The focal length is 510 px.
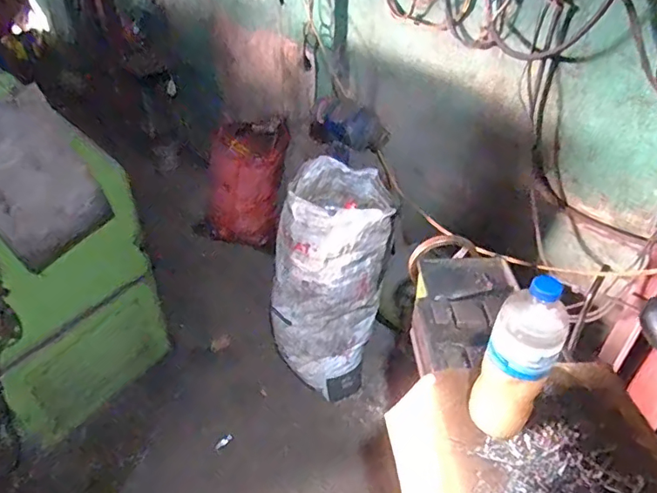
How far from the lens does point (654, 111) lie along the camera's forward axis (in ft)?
4.286

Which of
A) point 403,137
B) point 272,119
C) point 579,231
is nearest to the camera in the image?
point 579,231

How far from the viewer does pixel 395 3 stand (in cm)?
171.7

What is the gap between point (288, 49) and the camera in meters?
2.049

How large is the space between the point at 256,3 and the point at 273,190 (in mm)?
806

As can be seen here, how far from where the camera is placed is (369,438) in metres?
1.694

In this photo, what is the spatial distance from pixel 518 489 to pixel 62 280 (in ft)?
4.196

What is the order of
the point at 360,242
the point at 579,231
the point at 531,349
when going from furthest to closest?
the point at 579,231 > the point at 360,242 > the point at 531,349

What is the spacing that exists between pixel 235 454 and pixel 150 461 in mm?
261

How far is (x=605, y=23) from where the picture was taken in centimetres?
126.9

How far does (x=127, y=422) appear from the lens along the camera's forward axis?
1638mm

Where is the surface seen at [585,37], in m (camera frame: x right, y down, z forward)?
(0.670, -0.543, 1.325)

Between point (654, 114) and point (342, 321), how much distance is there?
3.383 ft

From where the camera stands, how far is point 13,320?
1270 mm

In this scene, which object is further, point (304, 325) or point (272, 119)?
point (272, 119)

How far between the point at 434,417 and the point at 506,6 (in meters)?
1.216

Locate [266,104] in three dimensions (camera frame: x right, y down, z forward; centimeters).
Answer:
(-28.7, -65.6, 234.7)

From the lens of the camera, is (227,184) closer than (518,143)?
No

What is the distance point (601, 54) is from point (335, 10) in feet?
3.037

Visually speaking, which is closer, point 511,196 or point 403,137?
point 511,196

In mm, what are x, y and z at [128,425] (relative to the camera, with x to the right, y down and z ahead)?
(-641, 574, 1632)

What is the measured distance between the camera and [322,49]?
1.931m

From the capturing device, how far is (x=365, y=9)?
1777 mm
